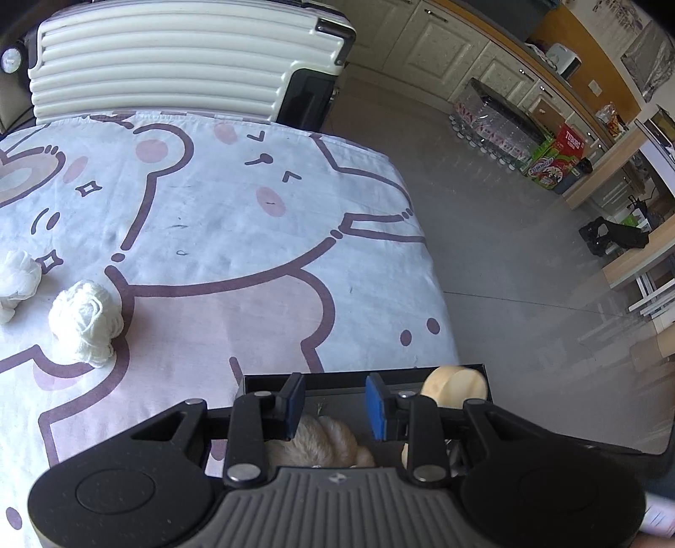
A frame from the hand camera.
The black box seen at (337, 382) is how far from the fluffy beige plush seen at (325, 440)? 4.2 centimetres.
Can you measure the surface at (178, 264) to the soft cartoon-printed cloth seen at (236, 219)? 8.0 centimetres.
Would you say the soft cartoon-printed cloth seen at (236, 219) or the black box seen at (337, 382) is farther from the camera? The soft cartoon-printed cloth.
Which is more close to camera, the fluffy beige plush seen at (325, 440) or the surface at (561, 248)? The fluffy beige plush seen at (325, 440).
Is the surface at (449, 81) in excess of 50 centimetres from the lens? Yes.
Distance, the surface at (547, 333) to the surface at (243, 362)? 82.3 centimetres.
Could you estimate how far the surface at (161, 188) is from the camera? 29.0 centimetres.
